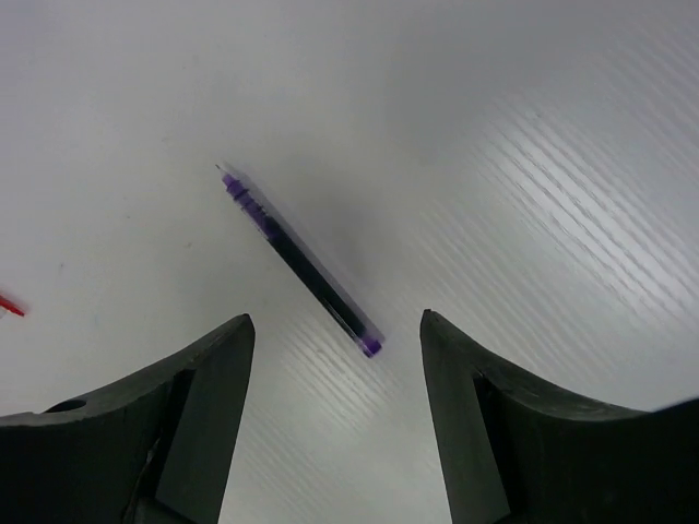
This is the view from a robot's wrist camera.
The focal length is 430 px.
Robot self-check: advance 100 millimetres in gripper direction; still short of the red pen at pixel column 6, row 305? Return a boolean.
false

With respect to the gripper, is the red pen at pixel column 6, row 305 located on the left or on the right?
left

